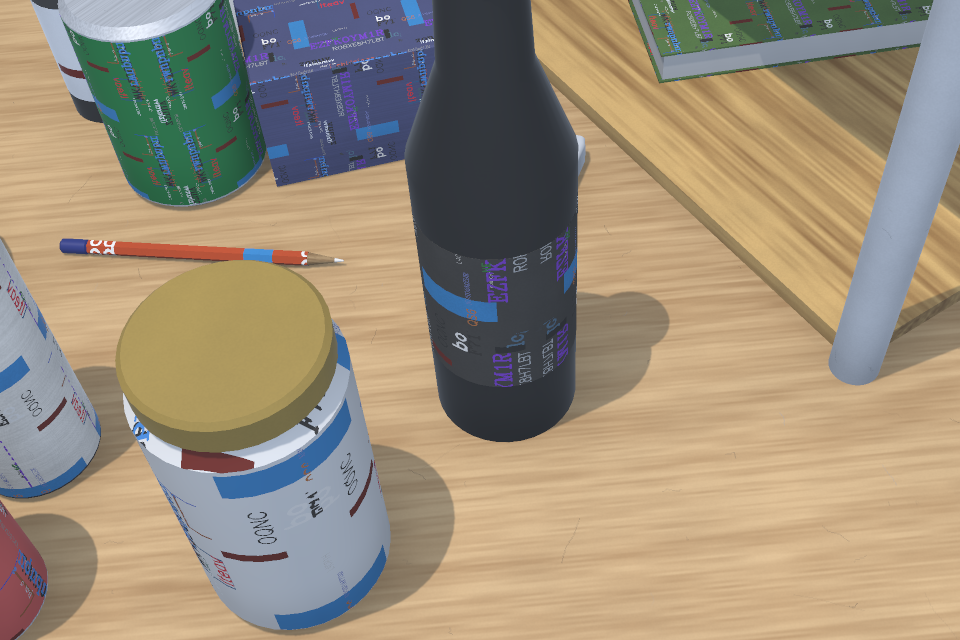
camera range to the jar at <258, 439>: 34.6 cm.
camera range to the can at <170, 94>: 53.1 cm.
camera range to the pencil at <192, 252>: 56.2 cm.
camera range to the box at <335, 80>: 55.4 cm.
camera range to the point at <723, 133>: 58.9 cm.
